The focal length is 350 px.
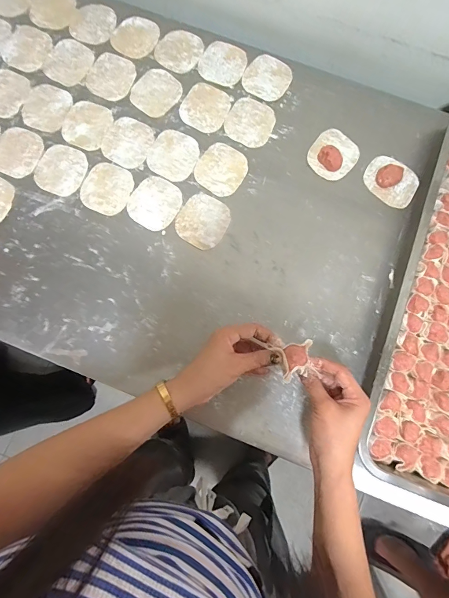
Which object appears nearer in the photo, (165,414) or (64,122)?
(165,414)

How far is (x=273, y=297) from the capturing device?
0.523m

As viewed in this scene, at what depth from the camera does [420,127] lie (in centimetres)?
58.7

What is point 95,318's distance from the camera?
1.670ft

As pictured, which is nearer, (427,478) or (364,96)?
(427,478)

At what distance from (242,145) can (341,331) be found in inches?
13.06

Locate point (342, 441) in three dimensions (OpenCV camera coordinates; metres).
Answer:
(0.122, 0.147, 0.365)

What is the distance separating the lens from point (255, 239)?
1.761 feet

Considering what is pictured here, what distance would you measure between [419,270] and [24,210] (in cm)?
59.1

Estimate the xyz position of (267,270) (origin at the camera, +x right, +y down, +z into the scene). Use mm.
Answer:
(65, -43, 530)

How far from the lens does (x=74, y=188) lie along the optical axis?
549 mm

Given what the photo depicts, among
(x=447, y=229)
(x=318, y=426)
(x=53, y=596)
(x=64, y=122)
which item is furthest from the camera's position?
(x=64, y=122)

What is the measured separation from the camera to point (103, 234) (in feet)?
1.769

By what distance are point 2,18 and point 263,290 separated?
645 millimetres

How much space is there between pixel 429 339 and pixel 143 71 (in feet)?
2.023

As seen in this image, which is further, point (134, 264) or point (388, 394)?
point (134, 264)

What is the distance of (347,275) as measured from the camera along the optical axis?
527 mm

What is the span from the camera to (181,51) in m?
0.597

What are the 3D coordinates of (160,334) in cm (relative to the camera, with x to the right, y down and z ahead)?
(-9.3, 5.2, 50.8)

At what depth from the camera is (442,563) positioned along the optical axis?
114.6cm

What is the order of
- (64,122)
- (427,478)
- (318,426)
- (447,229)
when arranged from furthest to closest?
(64,122), (447,229), (427,478), (318,426)

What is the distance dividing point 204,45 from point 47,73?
0.876 ft

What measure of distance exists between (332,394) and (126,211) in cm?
39.3
